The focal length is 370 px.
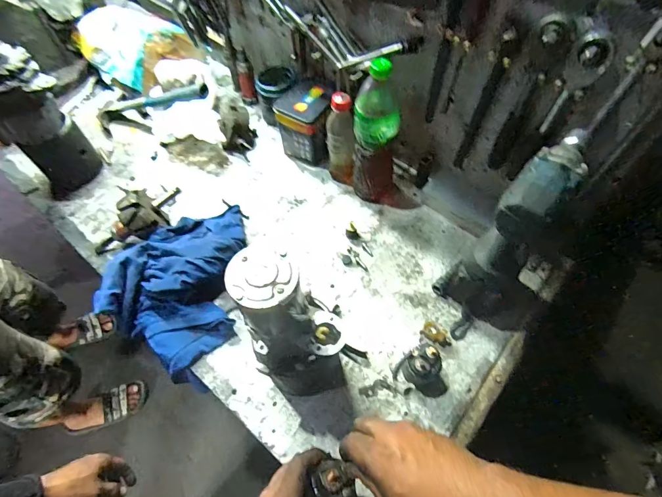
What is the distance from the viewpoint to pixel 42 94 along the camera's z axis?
2.211 ft

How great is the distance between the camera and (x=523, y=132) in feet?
1.86

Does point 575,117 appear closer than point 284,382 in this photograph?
Yes

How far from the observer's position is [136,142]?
2.931 feet

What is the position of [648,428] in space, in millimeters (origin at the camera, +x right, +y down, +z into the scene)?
(1079, 613, 1266)

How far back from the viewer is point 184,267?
61.3 centimetres

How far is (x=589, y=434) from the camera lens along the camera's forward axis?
4.687 ft

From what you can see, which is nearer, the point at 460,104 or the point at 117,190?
the point at 460,104

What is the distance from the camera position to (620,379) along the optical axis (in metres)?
1.38

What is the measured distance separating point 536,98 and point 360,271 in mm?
379

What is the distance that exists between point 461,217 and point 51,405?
1181mm

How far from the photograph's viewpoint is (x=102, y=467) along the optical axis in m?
0.63

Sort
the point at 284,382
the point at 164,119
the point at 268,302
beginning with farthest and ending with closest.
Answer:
the point at 164,119
the point at 284,382
the point at 268,302

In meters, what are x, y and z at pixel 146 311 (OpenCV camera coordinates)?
(-0.314, 0.108, 0.632)

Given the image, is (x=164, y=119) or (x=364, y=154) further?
(x=164, y=119)

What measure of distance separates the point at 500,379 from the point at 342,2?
26.25 inches

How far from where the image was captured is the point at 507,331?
0.62m

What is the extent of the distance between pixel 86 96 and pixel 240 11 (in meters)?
0.51

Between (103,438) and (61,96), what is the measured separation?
3.733 feet

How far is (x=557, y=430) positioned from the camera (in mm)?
1530

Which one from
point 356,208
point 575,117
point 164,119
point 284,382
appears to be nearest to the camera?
point 575,117

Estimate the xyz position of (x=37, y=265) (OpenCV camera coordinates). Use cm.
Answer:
(-146.6, 8.7, 185.8)

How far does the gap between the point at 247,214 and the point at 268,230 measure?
2.33 inches
